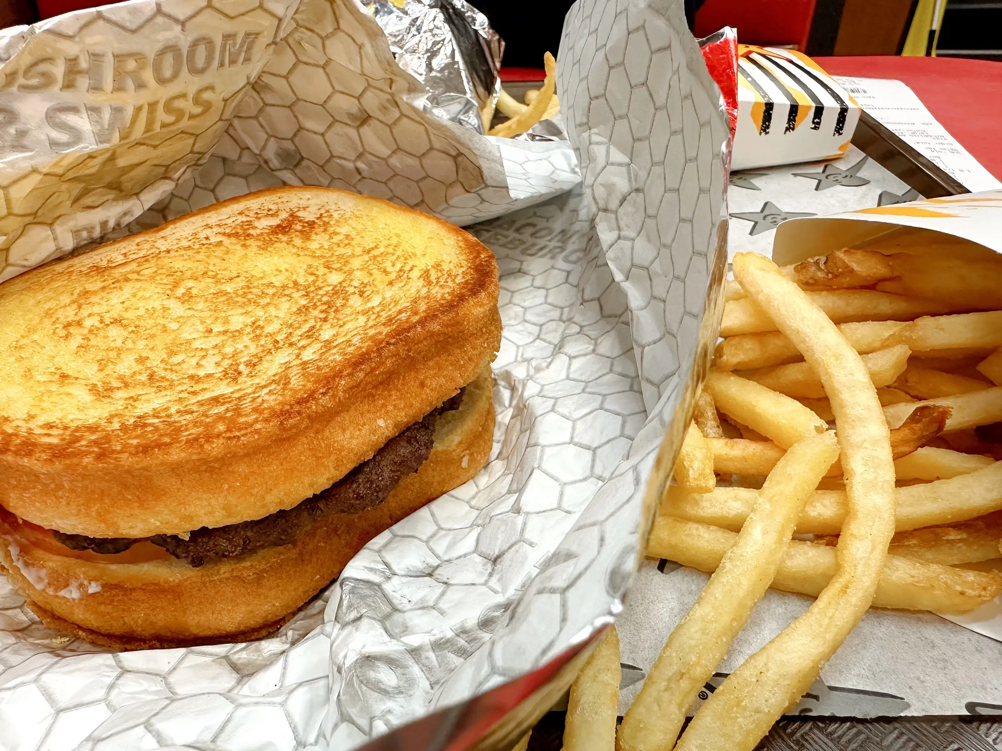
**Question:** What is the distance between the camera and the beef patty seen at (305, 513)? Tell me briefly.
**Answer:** It's 217 millimeters away.

